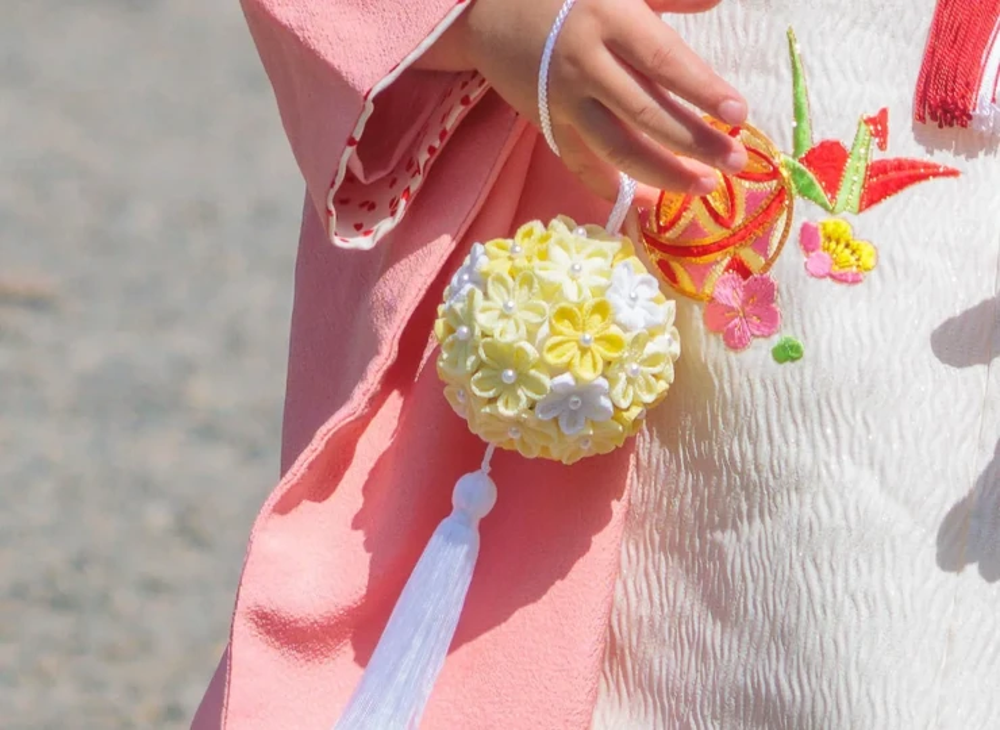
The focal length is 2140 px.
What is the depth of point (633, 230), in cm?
69.4
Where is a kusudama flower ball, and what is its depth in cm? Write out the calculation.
Pixel: (554, 342)
Edges: (435, 326), (679, 353)
Apparent span = √((679 − 435)² + (353 − 326)²) = 245 px
Actual span ≈ 7.5 cm
Distance from the camera = focal length × actual span / apparent span = 2140 × 7.5 / 245 = 65.5 cm
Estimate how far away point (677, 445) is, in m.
0.68
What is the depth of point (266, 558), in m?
0.68
